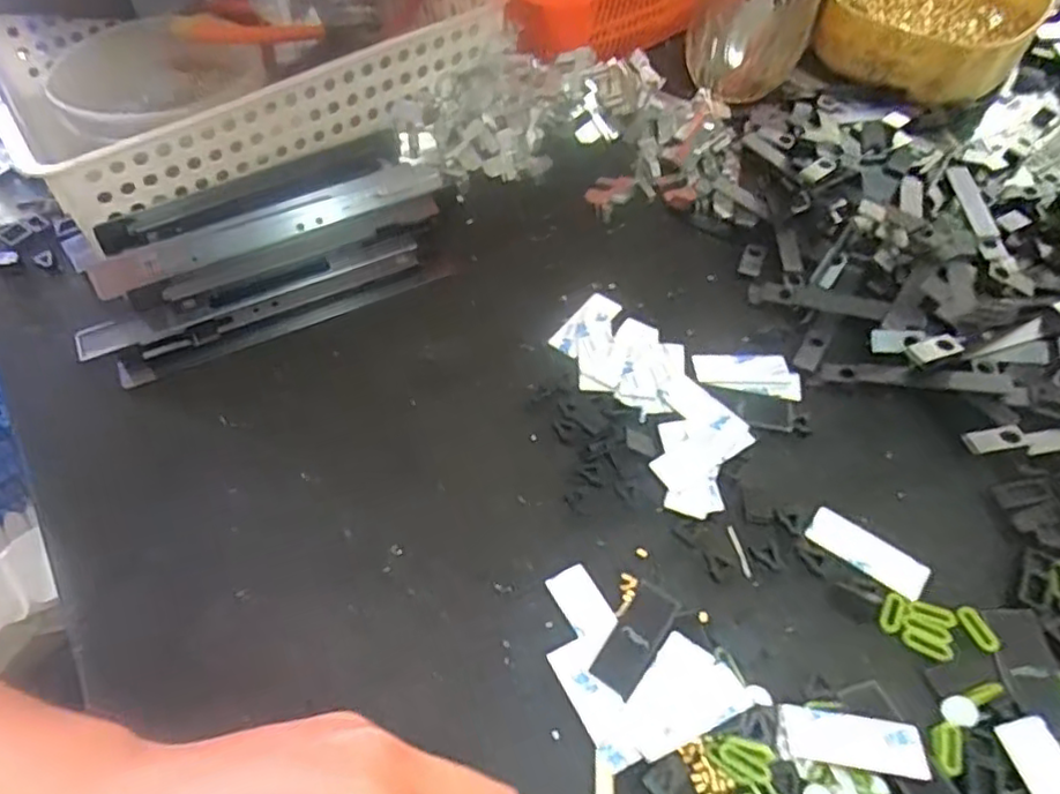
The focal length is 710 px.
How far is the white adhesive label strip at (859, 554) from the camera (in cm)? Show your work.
Edges: (811, 519), (925, 588)
Actual size: about 6.2 cm
Size in pixels = sqrt((925 - 811)^2 + (588 - 519)^2) = 133 px
Distance from the camera = focal length * actual size / size in pixels = 710 * 6.2 / 133 = 33.1 cm
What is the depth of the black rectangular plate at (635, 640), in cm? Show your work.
Edges: (665, 591), (605, 685)
Actual size: about 4.9 cm
Size in pixels = sqrt((665 - 605)^2 + (685 - 591)^2) = 112 px
Distance from the camera = focal length * actual size / size in pixels = 710 * 4.9 / 112 = 31.1 cm
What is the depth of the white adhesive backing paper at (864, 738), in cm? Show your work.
Edges: (780, 728), (926, 754)
Actual size: about 5.9 cm
Size in pixels = sqrt((926 - 780)^2 + (754 - 728)^2) = 148 px
Distance from the camera = focal length * actual size / size in pixels = 710 * 5.9 / 148 = 28.3 cm
